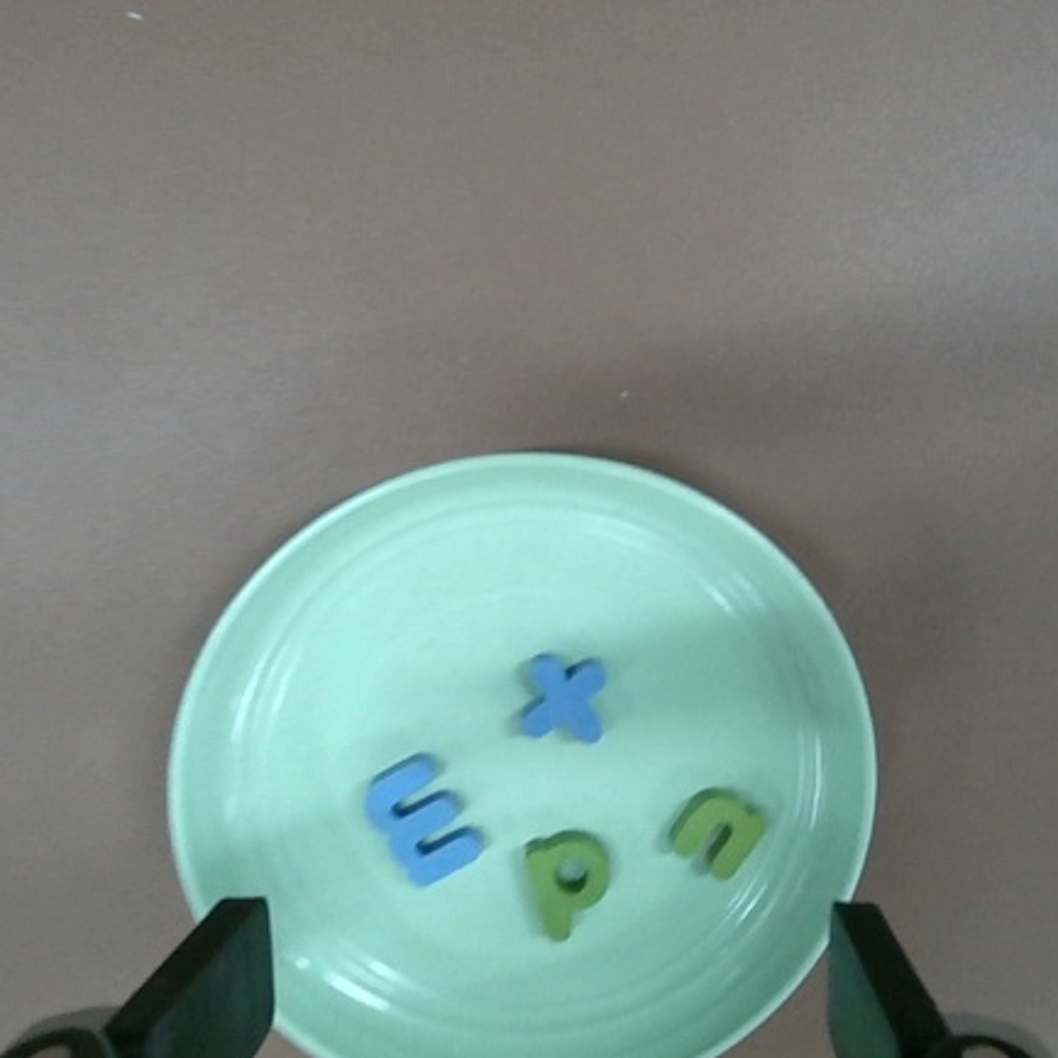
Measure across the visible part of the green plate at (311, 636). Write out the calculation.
Physical span ~ 19.8 cm
Opposite edges: (330, 512), (722, 1052)
Span in the image = sqrt((722 - 330)**2 + (1052 - 512)**2) = 667 px
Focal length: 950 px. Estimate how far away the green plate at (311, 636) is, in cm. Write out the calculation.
Depth = focal length * physical span / span in the image = 950 * 19.8 / 667 = 28.2 cm
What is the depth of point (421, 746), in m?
0.287
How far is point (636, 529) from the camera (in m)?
0.276
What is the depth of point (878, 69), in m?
0.268
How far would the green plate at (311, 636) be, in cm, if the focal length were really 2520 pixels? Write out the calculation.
Depth = focal length * physical span / span in the image = 2520 * 19.8 / 667 = 74.8 cm
